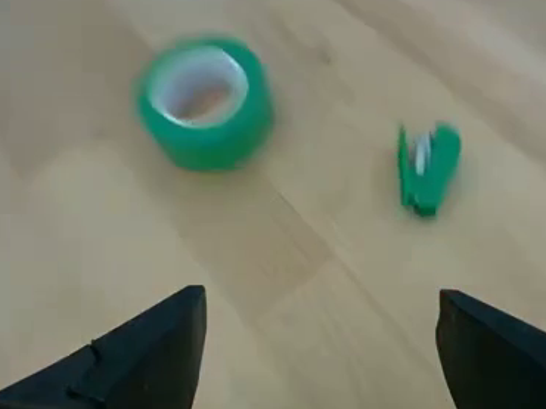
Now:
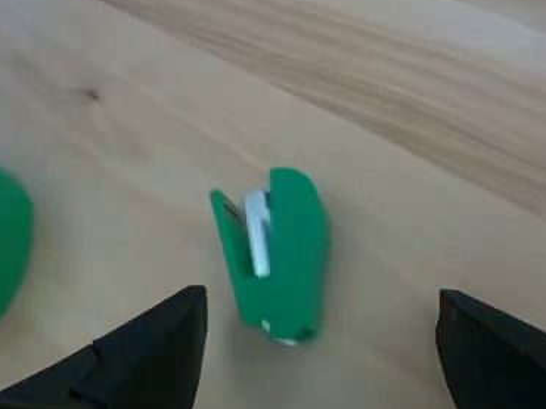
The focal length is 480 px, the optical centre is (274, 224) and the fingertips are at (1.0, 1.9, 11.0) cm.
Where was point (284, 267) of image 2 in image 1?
[432, 173]
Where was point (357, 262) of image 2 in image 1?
[469, 187]
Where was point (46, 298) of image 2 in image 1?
[270, 161]
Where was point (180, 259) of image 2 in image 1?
[359, 160]
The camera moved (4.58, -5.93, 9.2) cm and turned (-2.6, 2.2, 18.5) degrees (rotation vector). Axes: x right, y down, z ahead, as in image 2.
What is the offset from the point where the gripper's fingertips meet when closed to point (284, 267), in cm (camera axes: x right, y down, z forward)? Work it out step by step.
In image 1: (432, 173)
Lens distortion: small
Corrected for the turn = (432, 173) rotated by (2.6, -2.2, -18.5) degrees = (386, 107)
Shift in y = 107 - 267 = -160 px
Pixels from centre = 107 - 224 = -117 px
Depth = (focal length × move down - pixels from centre × move ahead) / shift = (480 × (-5.93) - (-117) × 9.2) / (-160) = (-2846.4 - (-1076.4)) / (-160) = -1770 / (-160) = 11.1 cm
Right of the camera = (x - centre x) × depth / focal length = (284 - 274) × 11.1 / 480 = 0.2 cm
Down from the camera = (y - centre y) × depth / focal length = (267 - 224) × 11.1 / 480 = 1.0 cm
Offset = (right, down, depth) - fingertips = (0.2, 1.0, 11.1) - (1.0, 1.9, 11.0) = (-0.8, -0.9, 0.1) cm
Between the fingers? yes
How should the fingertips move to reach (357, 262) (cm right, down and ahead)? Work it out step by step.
In image 1: (469, 187)
Lens distortion: small
Corrected for the turn = (469, 187) rotated by (2.6, -2.2, -18.5) degrees = (424, 109)
Shift in y = 109 - 262 = -153 px
Pixels from centre = 109 - 224 = -115 px
Depth = (focal length × move down - pixels from centre × move ahead) / shift = (480 × (-5.93) - (-115) × 9.2) / (-153) = (-2846.4 - (-1058)) / (-153) = -1788.4 / (-153) = 11.7 cm
Right of the camera = (x - centre x) × depth / focal length = (357 - 274) × 11.7 / 480 = 2.0 cm
Down from the camera = (y - centre y) × depth / focal length = (262 - 224) × 11.7 / 480 = 0.9 cm
Offset = (right, down, depth) - fingertips = (2.0, 0.9, 11.7) - (1.0, 1.9, 11.0) = (1.0, -1.0, 0.7) cm
Between the fingers? maybe
